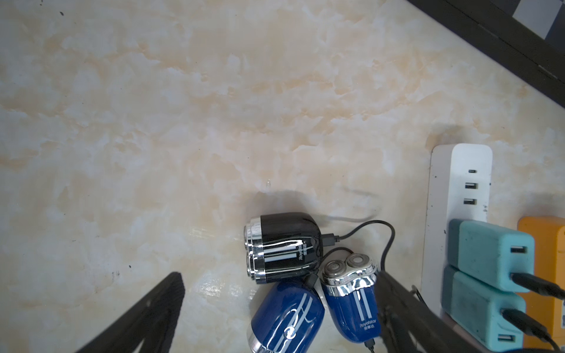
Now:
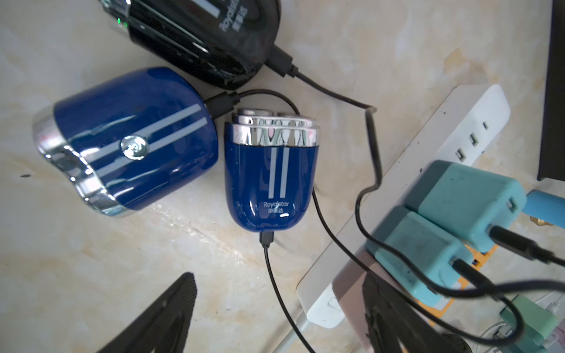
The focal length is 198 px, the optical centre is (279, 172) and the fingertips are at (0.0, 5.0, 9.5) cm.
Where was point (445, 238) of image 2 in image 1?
[485, 296]
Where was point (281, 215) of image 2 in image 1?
[374, 328]
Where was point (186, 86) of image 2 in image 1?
[296, 287]
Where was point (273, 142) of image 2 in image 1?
[353, 288]
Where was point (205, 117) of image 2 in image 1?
[310, 296]
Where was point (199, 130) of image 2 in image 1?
[312, 305]
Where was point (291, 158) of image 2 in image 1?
[367, 293]
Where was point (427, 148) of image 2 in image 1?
[439, 210]
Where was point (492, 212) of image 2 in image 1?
[504, 265]
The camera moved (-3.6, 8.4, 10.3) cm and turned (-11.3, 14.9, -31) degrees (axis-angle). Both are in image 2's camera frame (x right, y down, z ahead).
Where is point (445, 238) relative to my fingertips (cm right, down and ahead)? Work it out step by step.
Same point in image 1: (485, 296)
Lens distortion: small
With the camera's turn undone = (485, 296) rotated by (11.3, -14.9, 31) degrees = (329, 287)
Disparity in x = 329 - 445 = -116 px
Pixels from centre = 329 - 279 = 50 px
Depth = (focal length * move right - pixels from centre * move ahead) / disparity = (198 * (-3.6) - 50 * 10.3) / (-116) = (-712.8 - 515) / (-116) = -1227.8 / (-116) = 10.6 cm
Right of the camera ≈ 8.9 cm
Down from the camera ≈ 3.3 cm
Offset = (right, down, depth) - fingertips = (8.9, 3.3, 10.6) - (0.0, 5.0, 9.5) = (8.9, -1.7, 1.1) cm
Would closing now pinch that exact spot? no
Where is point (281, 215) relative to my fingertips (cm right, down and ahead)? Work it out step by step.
Same point in image 1: (374, 328)
Lens distortion: small, but non-square pixels can throw off triangulation
Depth by eye ≈ 11.3 cm
Right of the camera ≈ 0.1 cm
Down from the camera ≈ 2.3 cm
Offset = (right, down, depth) - fingertips = (0.1, 2.3, 11.3) - (0.0, 5.0, 9.5) = (0.1, -2.7, 1.8) cm
Would closing now pinch that exact spot? no
